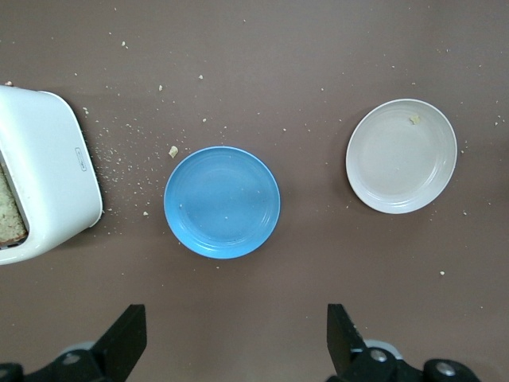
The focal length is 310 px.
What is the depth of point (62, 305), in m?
0.575
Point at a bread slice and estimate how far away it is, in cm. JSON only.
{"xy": [13, 230], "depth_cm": 36.6}
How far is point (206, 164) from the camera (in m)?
0.525
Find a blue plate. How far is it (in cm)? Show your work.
Location: (221, 194)
Edges: (164, 202), (279, 202)
Span in the image = 279 - 164 = 115 px
Actual span: about 19.7 cm
Distance = focal length * actual span / span in the image = 310 * 19.7 / 115 = 53.1 cm
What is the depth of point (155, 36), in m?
0.489
